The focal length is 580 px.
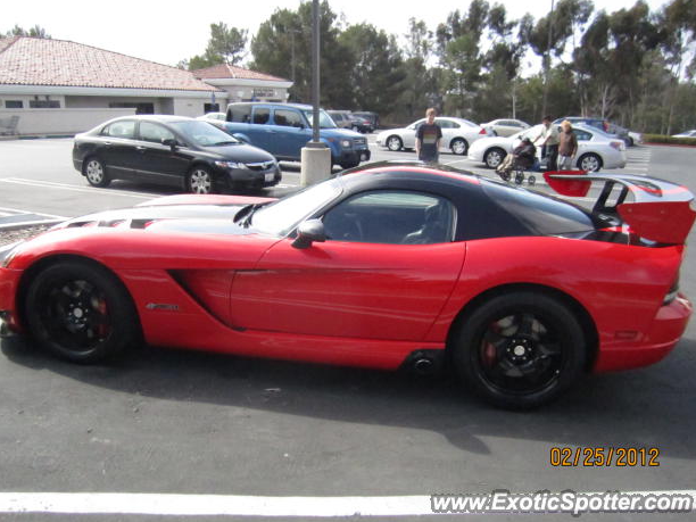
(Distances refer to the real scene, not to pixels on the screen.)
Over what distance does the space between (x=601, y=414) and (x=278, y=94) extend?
44.3 m

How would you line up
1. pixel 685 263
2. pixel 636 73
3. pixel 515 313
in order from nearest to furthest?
1. pixel 515 313
2. pixel 685 263
3. pixel 636 73

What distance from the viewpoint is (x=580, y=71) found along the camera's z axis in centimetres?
5595

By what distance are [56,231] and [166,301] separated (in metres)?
1.03

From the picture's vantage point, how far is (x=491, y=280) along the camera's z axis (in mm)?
3143

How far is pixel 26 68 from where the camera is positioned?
108 ft

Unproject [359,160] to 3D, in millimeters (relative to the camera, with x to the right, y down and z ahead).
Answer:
(313, -2630, 15282)

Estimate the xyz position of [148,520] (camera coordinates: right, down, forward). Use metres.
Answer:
(-0.80, 1.04, 2.32)

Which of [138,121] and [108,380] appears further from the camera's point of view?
[138,121]

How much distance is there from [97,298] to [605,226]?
10.5 ft

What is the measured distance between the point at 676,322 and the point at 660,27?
58475 mm

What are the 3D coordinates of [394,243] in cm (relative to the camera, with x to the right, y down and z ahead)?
(27, -10, 338)

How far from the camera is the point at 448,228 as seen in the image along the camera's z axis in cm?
338

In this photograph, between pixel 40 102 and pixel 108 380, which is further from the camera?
pixel 40 102

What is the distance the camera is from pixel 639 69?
55.9m

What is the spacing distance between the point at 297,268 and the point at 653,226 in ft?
6.70

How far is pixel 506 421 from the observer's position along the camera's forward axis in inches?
126

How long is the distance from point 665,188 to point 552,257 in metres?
1.17

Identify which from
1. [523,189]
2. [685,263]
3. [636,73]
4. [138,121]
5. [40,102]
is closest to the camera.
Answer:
[523,189]

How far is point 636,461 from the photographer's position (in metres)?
2.87

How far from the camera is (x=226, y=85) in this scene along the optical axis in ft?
140

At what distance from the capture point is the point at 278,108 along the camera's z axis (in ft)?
50.5

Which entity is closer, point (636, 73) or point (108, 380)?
point (108, 380)
